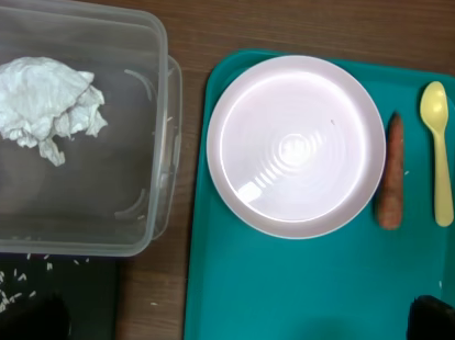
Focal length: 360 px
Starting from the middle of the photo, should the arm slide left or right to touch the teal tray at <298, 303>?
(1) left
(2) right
2
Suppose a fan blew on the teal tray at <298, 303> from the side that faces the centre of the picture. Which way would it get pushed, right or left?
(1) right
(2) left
1
